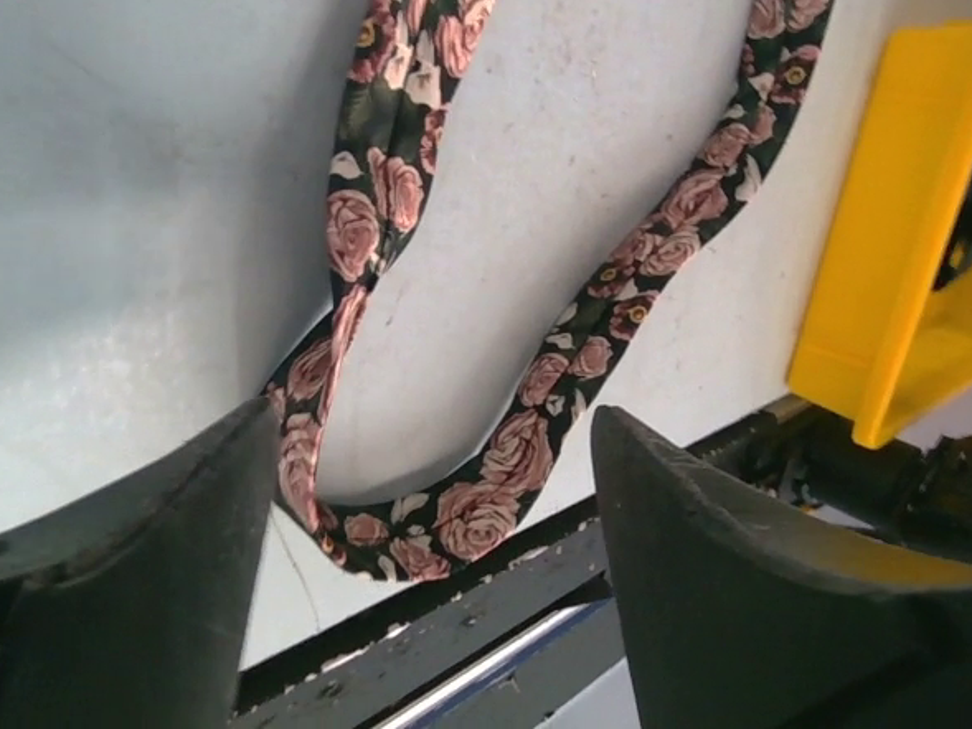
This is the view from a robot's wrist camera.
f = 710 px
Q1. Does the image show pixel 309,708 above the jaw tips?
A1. No

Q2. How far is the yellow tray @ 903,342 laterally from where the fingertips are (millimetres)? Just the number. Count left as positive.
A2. -258

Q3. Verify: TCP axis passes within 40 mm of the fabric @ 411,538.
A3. No

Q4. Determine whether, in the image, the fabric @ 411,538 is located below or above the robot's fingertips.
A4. Below

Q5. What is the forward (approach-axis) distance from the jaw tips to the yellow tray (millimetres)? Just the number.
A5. 162

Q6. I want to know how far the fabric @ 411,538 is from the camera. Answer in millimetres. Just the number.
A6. 231

